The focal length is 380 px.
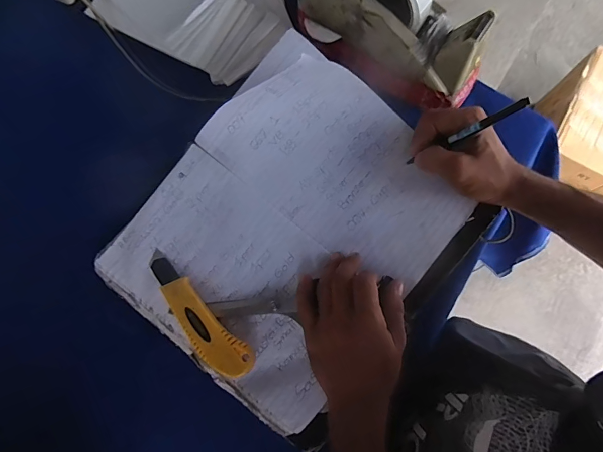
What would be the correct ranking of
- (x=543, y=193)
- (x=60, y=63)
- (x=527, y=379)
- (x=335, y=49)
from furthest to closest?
(x=60, y=63) → (x=335, y=49) → (x=543, y=193) → (x=527, y=379)

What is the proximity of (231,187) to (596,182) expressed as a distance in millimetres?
1147

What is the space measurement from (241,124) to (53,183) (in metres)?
0.374

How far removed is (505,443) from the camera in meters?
0.253

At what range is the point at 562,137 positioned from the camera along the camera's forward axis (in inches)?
43.72

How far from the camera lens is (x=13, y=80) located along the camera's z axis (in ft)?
1.898

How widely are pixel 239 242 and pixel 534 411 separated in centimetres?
30.3

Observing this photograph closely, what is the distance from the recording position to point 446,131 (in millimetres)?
361

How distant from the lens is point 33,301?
0.554 m

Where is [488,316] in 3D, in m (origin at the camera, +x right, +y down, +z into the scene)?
(0.651, 0.316, 1.288)

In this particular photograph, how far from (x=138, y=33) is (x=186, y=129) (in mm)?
312

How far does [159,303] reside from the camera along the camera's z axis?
405mm

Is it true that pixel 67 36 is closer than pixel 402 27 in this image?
No

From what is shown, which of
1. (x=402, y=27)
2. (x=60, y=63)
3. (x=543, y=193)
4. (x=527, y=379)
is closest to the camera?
(x=527, y=379)

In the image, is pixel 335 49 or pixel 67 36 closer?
pixel 335 49

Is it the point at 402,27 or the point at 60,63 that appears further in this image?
the point at 60,63

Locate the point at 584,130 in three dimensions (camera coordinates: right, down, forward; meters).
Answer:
(0.834, -0.280, 1.106)

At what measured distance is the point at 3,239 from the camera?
54.3cm

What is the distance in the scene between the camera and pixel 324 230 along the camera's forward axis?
414mm

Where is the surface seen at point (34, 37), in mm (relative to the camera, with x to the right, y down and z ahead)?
(-394, -277, 597)

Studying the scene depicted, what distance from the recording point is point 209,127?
1.381 ft

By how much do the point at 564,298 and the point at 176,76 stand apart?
4.581 ft

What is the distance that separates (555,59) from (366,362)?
168.9cm
